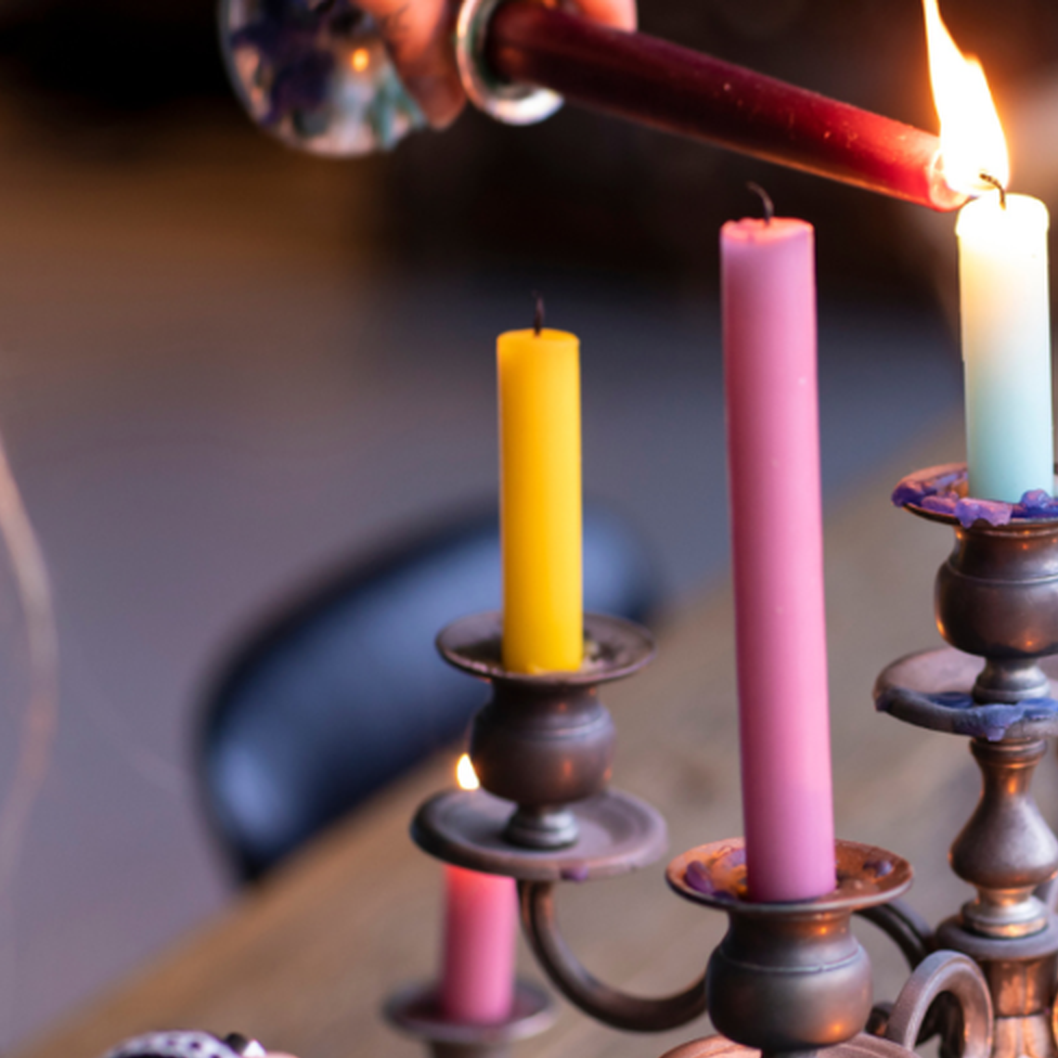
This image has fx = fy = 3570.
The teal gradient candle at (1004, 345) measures 20 mm across.
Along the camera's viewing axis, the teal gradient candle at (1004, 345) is 885 mm out.
